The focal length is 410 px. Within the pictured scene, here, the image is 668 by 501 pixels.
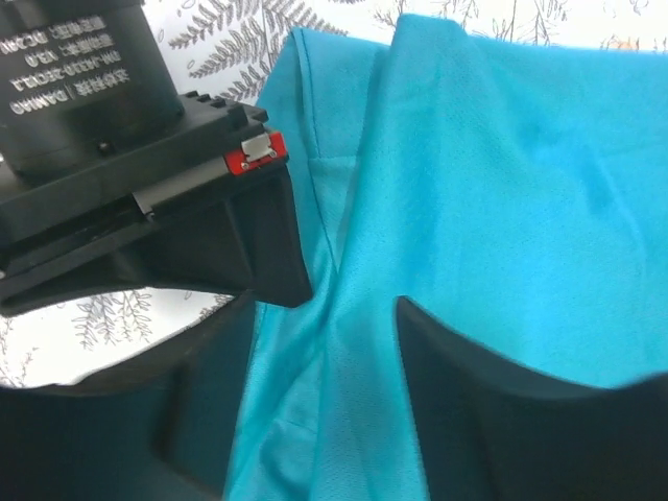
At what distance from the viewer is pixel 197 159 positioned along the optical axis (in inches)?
4.72

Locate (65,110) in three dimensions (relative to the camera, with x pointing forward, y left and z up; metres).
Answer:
(0.106, 0.068, 0.038)

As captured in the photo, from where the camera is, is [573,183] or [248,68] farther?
[248,68]

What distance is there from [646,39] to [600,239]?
0.335 feet

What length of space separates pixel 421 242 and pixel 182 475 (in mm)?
130

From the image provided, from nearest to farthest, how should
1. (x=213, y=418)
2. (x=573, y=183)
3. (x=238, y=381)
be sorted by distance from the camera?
(x=213, y=418) → (x=238, y=381) → (x=573, y=183)

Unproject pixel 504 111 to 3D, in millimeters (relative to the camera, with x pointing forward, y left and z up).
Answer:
(164, -72, 58)

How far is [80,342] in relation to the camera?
0.22 m

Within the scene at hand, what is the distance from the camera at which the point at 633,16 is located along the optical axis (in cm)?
18.8

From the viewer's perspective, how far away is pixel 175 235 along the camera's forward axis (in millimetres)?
146

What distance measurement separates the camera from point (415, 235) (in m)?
0.18

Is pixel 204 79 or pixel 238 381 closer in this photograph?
pixel 238 381

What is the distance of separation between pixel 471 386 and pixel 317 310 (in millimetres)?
136

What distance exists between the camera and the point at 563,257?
17.1 cm

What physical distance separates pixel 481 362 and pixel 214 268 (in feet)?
0.36

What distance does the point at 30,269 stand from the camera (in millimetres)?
113

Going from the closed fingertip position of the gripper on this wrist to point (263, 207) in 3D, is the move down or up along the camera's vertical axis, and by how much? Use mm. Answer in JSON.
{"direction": "up", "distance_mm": 36}

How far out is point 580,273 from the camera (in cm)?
17.0

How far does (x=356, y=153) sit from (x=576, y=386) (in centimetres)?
13.7

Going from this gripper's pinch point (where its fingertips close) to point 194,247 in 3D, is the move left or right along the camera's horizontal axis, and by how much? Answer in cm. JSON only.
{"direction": "left", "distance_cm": 4.8}

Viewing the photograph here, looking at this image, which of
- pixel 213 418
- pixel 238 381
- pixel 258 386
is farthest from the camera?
pixel 258 386

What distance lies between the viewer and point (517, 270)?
0.17m

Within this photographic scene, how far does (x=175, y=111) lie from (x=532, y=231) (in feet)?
0.48

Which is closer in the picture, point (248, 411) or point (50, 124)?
point (50, 124)

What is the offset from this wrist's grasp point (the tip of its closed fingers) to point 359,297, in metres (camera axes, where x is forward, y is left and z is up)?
(0.033, -0.016, -0.001)

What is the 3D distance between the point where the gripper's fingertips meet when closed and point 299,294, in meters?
0.04

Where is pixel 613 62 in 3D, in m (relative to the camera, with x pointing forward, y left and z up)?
(0.162, -0.115, 0.077)
